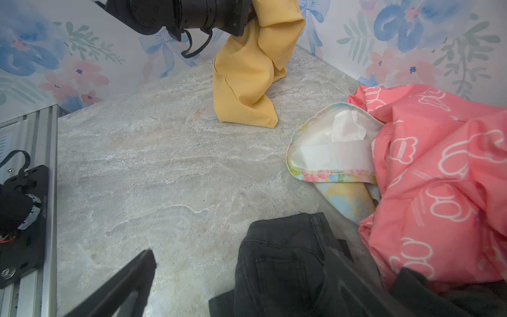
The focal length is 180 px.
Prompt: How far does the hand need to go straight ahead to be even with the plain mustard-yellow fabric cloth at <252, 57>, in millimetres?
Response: Around 367 mm to go.

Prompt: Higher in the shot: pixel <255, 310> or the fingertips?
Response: In the shot, the fingertips appear higher than pixel <255, 310>.

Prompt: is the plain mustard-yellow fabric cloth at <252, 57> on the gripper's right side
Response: yes

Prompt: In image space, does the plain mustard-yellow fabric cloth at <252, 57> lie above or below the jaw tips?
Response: The plain mustard-yellow fabric cloth at <252, 57> appears above the jaw tips in the image.

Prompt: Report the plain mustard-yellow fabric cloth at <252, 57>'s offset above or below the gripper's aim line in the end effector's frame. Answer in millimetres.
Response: Shift 97 mm up.

